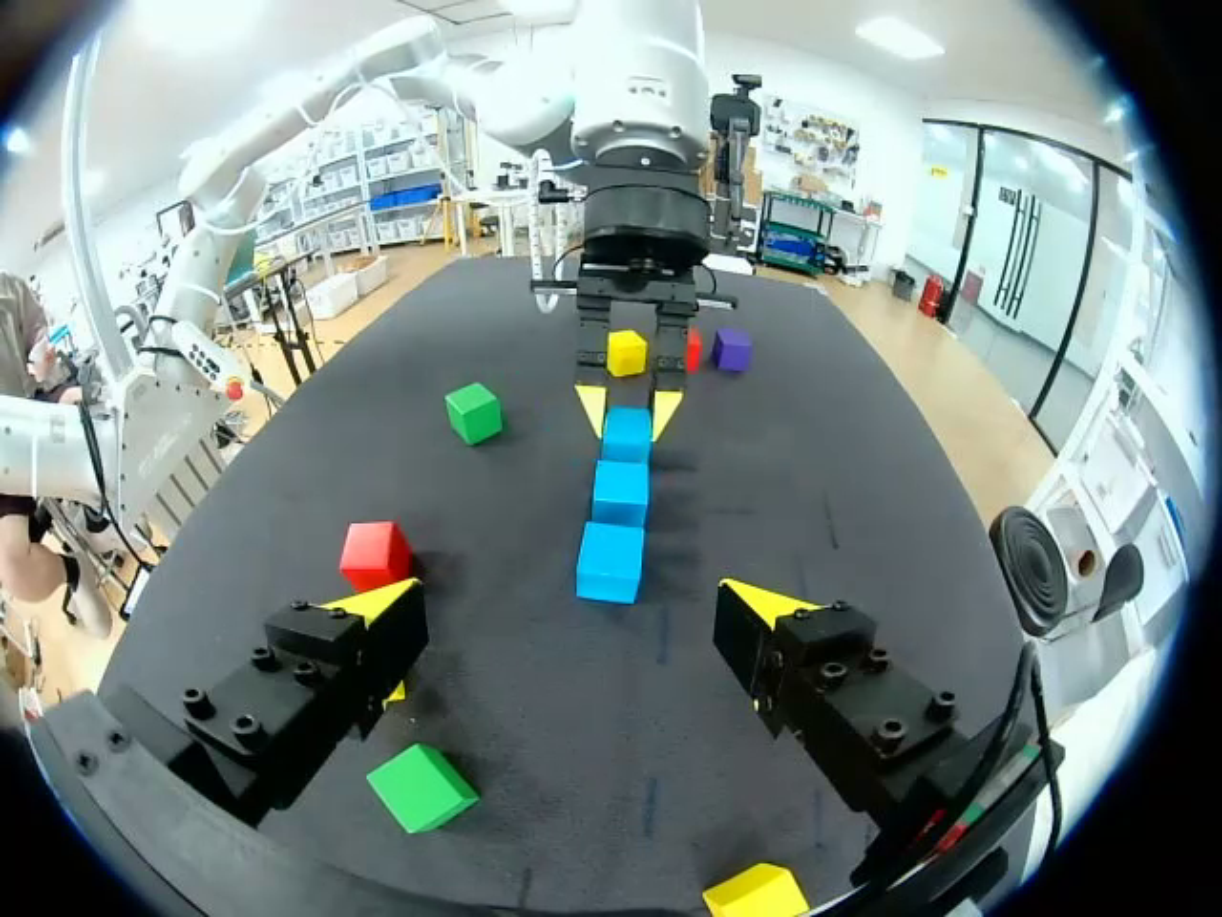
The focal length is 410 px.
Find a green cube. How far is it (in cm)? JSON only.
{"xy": [472, 405], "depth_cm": 27.9}
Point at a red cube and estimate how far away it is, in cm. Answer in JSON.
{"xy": [375, 562], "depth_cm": 17.7}
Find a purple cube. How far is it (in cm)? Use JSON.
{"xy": [732, 348], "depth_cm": 35.9}
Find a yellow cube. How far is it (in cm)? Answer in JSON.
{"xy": [625, 344], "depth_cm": 35.1}
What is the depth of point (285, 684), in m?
0.048
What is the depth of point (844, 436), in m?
0.298
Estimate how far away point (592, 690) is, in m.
0.162
